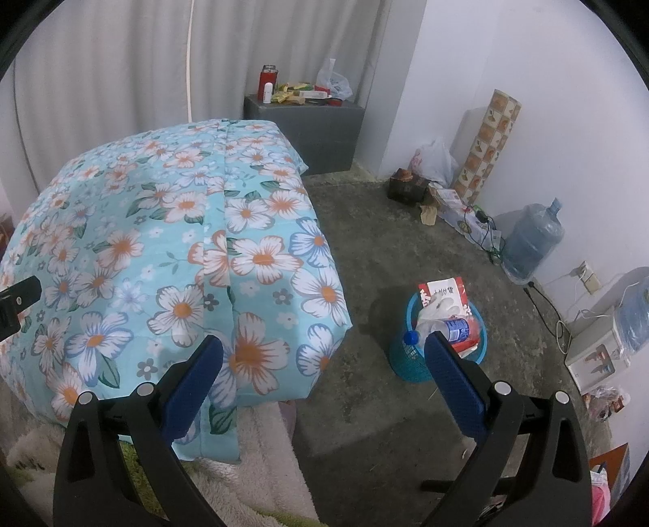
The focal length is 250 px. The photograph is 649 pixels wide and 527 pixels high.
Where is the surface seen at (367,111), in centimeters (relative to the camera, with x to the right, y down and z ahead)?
(27.0, -92.1, 124.3)

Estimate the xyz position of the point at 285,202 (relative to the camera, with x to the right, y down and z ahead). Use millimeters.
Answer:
(-48, -88, 324)

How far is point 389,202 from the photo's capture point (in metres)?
1.252

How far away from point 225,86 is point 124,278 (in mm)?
1149

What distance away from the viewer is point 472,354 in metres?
0.539

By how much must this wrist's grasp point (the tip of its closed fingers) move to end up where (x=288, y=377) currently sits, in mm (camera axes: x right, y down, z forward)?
(-27, 50, 57)

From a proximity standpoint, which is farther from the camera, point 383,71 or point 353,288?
point 383,71

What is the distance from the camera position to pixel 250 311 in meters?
0.213

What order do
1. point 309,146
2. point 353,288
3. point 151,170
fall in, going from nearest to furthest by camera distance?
point 151,170
point 353,288
point 309,146

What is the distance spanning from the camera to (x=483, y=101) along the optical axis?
3.423 feet

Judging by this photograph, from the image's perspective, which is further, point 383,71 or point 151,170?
point 383,71

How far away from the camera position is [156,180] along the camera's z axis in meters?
0.311

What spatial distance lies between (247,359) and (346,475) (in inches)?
22.24

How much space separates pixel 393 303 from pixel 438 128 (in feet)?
3.691

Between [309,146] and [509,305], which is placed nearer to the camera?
[509,305]

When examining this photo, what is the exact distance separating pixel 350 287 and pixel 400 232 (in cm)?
42.2

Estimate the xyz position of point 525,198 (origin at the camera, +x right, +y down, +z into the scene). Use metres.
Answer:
(1.134, -0.393, 1.005)

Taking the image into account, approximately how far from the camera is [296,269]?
0.834 ft

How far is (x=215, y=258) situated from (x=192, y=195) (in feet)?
0.400

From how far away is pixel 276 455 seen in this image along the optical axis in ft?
0.659

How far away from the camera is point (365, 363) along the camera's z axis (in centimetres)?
69.7

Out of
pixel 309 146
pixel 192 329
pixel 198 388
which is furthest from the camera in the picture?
pixel 309 146

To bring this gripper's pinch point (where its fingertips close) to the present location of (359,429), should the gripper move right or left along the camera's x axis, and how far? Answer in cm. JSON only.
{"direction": "right", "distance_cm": 10.1}

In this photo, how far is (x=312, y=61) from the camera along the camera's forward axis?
1046 mm

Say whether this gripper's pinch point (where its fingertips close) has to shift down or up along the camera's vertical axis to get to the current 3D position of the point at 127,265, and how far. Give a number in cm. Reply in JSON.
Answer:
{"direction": "up", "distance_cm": 4.0}

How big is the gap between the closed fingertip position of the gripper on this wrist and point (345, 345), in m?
0.631

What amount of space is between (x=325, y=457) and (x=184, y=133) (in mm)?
848
